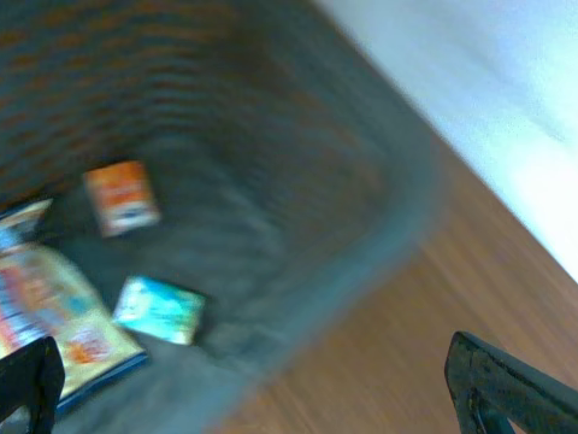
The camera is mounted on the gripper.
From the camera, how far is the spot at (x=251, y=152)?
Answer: The spot at (x=251, y=152) appears at a camera distance of 0.493 metres.
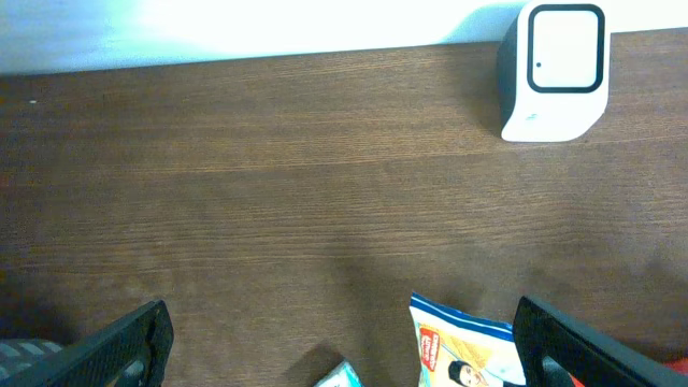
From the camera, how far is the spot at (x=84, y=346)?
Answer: The spot at (x=84, y=346) appears at a camera distance of 0.068 metres.
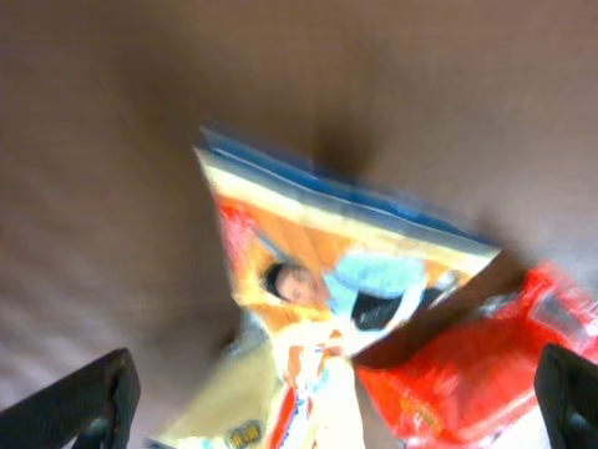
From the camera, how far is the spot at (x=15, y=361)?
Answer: The spot at (x=15, y=361) appears at a camera distance of 0.274 metres.
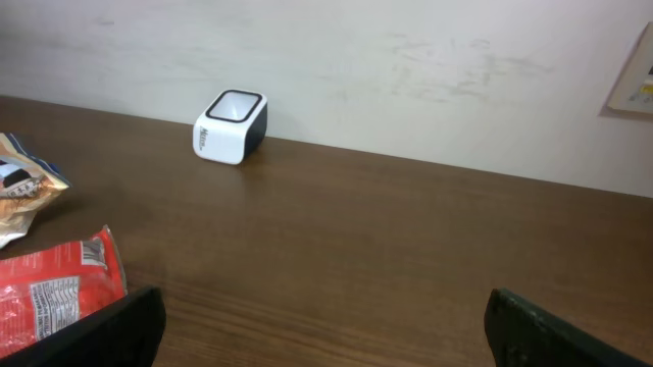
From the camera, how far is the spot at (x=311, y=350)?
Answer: The spot at (x=311, y=350) appears at a camera distance of 0.266 metres.
